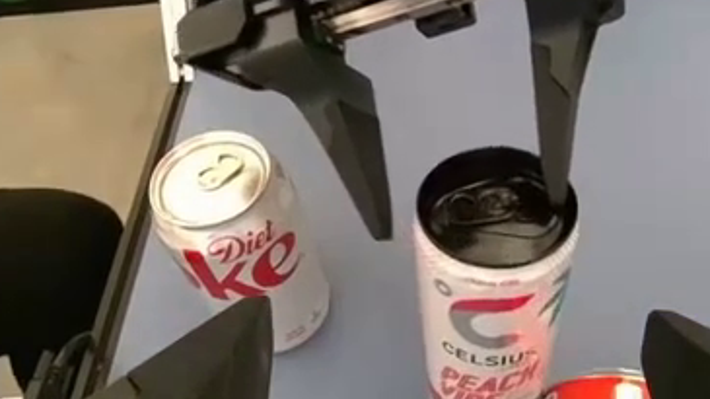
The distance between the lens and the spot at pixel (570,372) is 0.331 m.
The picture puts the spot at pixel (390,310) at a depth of 0.375 m.
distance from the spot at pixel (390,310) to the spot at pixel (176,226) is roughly 0.148 m
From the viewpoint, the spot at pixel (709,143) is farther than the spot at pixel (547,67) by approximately 0.196 m.
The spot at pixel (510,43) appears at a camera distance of 0.503 m.
